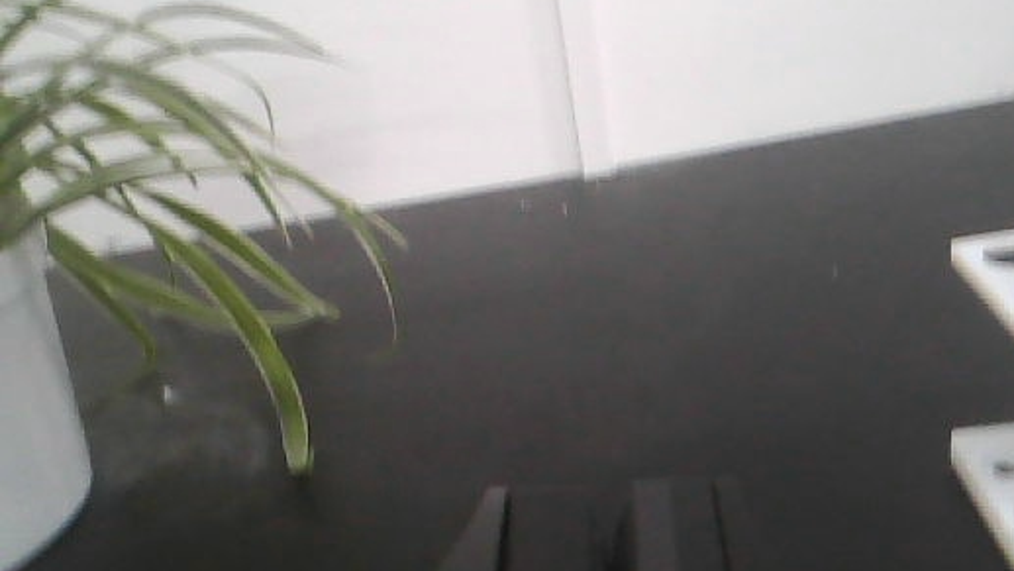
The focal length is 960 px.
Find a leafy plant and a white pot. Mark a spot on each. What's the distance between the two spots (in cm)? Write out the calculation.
Leafy plant: pixel (106, 128), depth ≈ 45.6 cm
White pot: pixel (46, 471), depth ≈ 42.6 cm
Offset in the image plane ≈ 15.7 cm
Depth offset = 45.6 − 42.6 = 3.0 cm
Straight-line distance = √(offset in the image plane² + depth offset²) = √(15.7² + 3.0²) = 16.0 cm
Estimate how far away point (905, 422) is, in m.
0.430
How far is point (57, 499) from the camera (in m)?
0.435
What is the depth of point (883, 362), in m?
0.479
